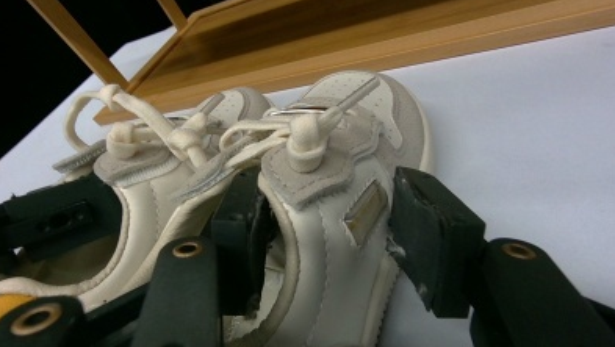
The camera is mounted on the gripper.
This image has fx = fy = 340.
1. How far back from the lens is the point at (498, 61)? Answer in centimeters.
18.0
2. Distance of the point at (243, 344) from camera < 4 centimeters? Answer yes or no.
no
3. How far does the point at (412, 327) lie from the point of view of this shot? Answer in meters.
0.111
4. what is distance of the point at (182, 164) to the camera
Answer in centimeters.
11.1
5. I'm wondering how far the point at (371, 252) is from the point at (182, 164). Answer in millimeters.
66
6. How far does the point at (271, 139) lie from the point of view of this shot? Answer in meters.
0.103
